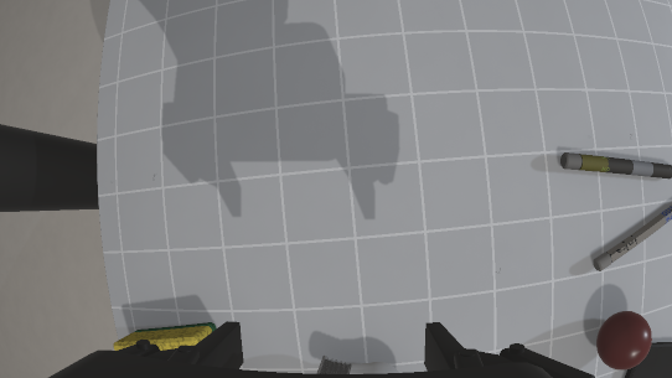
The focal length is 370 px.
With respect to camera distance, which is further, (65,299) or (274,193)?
(65,299)

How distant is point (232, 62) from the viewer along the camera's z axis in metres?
0.220

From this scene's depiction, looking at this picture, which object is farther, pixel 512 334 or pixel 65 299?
pixel 65 299

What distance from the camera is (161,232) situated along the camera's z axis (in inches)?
8.72

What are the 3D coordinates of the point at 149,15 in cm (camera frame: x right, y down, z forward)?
(-14.0, -12.9, 22.8)

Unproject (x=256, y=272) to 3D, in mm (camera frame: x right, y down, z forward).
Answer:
(-49, 50, 214)

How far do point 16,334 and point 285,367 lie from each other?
144.0 centimetres

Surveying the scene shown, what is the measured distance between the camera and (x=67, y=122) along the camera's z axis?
3.006 ft

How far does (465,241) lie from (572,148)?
0.306 feet

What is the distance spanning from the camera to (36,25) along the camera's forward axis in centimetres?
95.6

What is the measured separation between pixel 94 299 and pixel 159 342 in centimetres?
95.8

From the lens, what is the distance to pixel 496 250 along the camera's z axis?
201mm

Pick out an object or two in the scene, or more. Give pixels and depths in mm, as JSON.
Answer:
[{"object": "ball", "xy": [624, 340], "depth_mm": 158}, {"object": "pen", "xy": [618, 166], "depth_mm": 184}, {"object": "pencil", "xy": [639, 236], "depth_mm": 182}]

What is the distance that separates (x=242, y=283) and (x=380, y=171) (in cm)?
10.7

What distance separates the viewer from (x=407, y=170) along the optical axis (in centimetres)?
20.8

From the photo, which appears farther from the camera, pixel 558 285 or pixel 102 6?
pixel 102 6

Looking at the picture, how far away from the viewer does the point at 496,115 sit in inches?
8.00

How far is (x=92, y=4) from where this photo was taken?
36.46 inches
